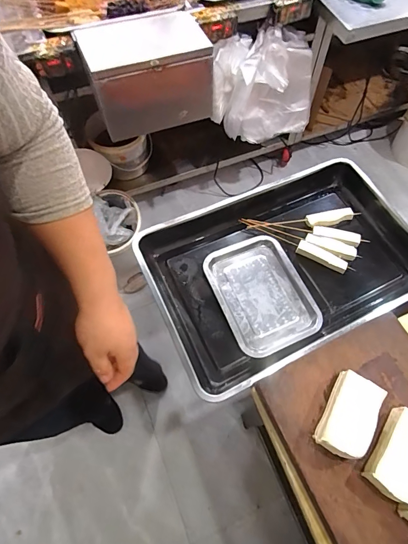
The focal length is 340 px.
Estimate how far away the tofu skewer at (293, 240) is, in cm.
81.9
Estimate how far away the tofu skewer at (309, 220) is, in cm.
85.0
